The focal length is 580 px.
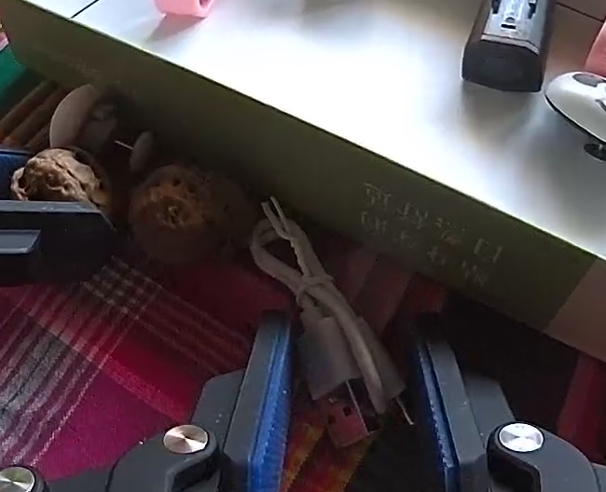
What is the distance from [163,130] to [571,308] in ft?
0.377

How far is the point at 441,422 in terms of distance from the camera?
3.35 inches

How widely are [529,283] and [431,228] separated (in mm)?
25

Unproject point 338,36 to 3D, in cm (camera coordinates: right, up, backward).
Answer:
(1.2, 7.3, -19.3)

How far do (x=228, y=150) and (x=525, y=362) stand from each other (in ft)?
0.296

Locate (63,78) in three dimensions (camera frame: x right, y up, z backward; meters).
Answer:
(-0.081, 0.054, -0.175)

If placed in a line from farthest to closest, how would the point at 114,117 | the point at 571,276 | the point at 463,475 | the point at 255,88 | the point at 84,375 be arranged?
1. the point at 255,88
2. the point at 114,117
3. the point at 84,375
4. the point at 571,276
5. the point at 463,475

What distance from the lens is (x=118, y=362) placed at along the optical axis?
0.132m

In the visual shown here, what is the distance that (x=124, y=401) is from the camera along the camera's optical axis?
0.127m

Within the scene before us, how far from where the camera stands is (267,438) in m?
0.085

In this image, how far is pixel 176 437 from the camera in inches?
3.29

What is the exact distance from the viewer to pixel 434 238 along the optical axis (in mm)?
124

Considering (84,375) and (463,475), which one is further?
(84,375)

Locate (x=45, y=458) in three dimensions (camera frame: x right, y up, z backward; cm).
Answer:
(-6.0, -5.1, -11.8)

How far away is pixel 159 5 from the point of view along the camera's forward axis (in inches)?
7.56

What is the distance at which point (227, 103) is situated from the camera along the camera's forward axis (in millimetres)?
130

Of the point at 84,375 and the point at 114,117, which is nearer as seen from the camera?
the point at 84,375

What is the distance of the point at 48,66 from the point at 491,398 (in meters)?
0.170

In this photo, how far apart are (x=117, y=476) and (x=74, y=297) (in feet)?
0.255

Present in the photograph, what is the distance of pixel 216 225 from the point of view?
13.2 centimetres

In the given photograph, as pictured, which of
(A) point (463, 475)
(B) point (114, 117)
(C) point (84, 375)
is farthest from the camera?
(B) point (114, 117)

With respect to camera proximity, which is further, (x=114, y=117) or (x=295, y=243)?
(x=114, y=117)

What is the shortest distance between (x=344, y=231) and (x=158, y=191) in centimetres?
4.7
